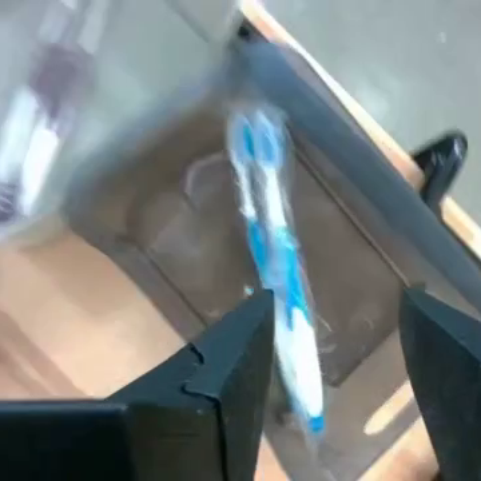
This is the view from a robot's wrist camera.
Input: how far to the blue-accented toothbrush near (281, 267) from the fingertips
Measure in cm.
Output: 14.3 cm.
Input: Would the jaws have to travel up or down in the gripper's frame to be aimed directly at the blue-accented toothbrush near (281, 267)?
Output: Down.
